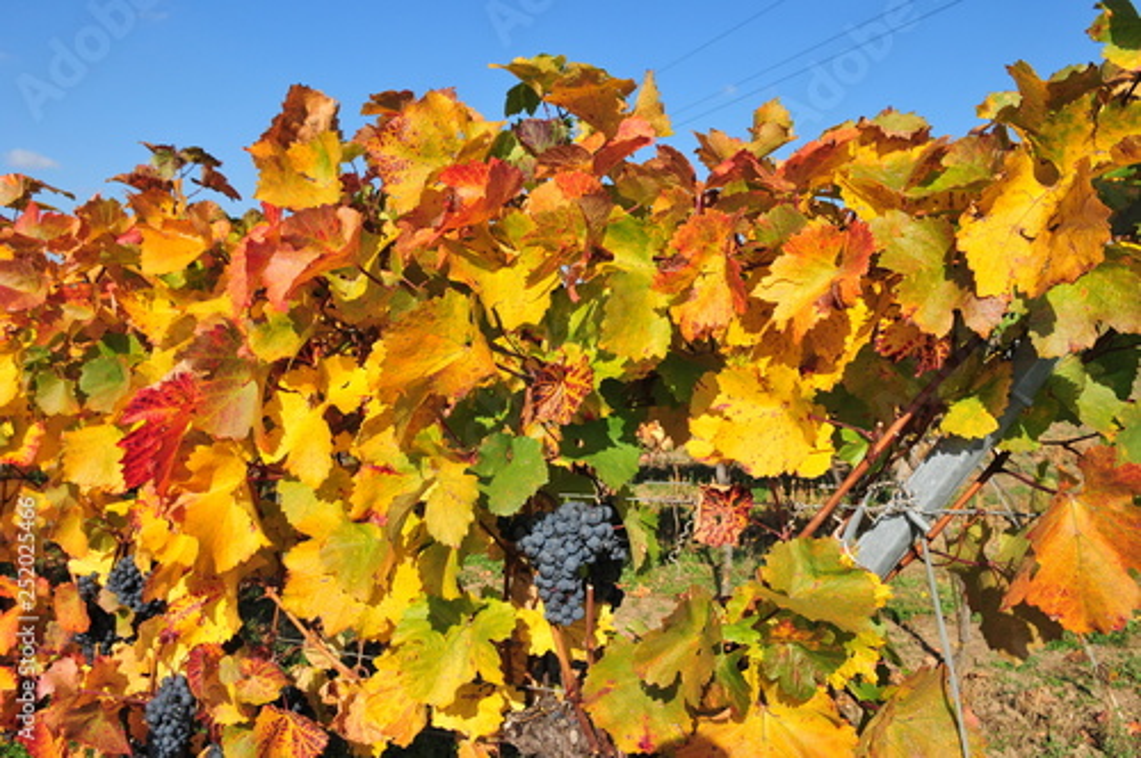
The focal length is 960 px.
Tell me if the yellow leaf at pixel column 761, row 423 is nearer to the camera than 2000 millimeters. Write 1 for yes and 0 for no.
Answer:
1
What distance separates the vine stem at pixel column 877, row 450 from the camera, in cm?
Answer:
89.5 centimeters
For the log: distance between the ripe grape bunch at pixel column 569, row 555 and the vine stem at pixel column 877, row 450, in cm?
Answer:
31.5 centimeters
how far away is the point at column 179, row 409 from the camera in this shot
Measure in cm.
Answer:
107.9 centimeters
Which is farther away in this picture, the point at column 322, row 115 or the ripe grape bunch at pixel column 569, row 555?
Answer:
the point at column 322, row 115
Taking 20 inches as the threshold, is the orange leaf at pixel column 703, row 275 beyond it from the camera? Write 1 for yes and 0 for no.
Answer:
1
